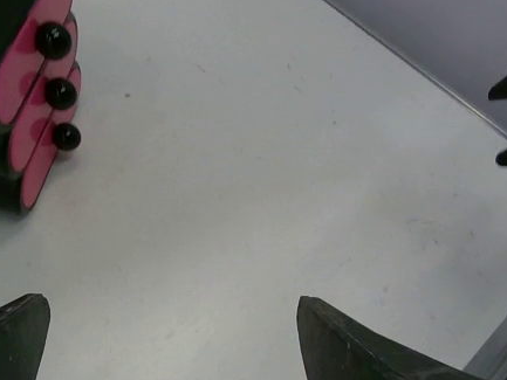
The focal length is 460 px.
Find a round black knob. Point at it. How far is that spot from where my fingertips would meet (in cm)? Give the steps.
Where the fingertips would meet: at (170, 306), depth ≈ 14.9 cm
Round black knob: at (53, 40), depth ≈ 37.3 cm
Ahead = object depth - fingertip depth = 37.3 - 14.9 = 22.4 cm
Right of the fingertips ≈ -10.4 cm
Down from the fingertips ≈ -19.2 cm
Total distance = √(ahead² + right² + down²) = √(22.4² + (-10.4)² + (-19.2)²) = 31.3 cm
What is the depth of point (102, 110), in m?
0.55
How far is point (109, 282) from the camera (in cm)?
44.7
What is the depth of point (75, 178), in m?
0.50
